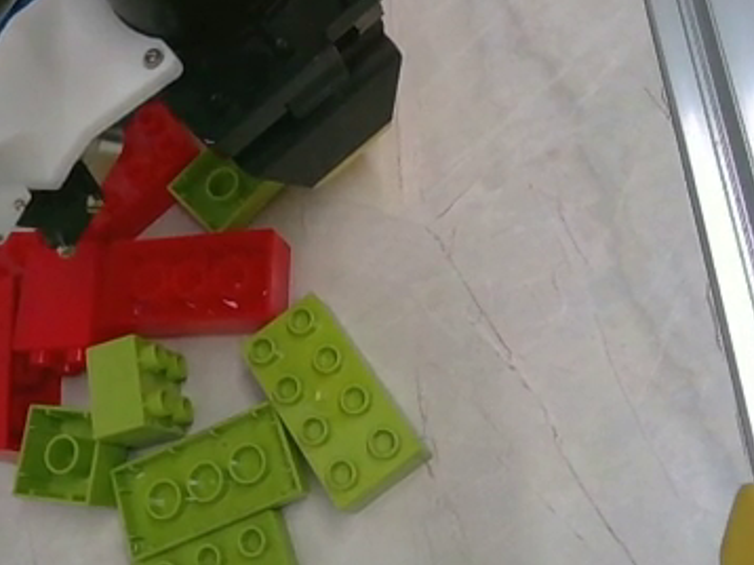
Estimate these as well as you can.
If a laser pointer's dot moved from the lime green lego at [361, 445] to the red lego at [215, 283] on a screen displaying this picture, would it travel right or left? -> Left
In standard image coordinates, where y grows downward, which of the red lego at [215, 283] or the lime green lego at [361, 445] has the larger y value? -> The lime green lego
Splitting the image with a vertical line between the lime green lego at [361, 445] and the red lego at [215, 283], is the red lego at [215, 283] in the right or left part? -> Left
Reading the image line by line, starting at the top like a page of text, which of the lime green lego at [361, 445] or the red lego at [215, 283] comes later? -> The lime green lego
